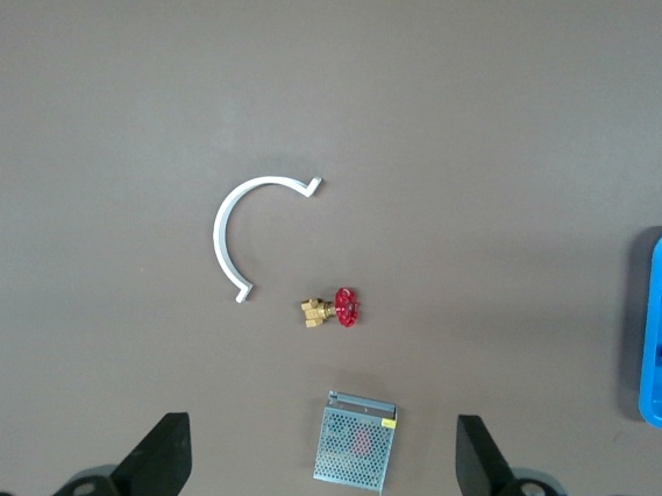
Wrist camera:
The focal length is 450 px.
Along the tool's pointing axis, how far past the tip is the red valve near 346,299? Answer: 16.7 in ahead.
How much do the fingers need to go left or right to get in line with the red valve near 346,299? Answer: It's 0.1 in right.
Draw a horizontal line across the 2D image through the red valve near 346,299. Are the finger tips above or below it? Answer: In the 2D image, the finger tips are below the red valve near 346,299.
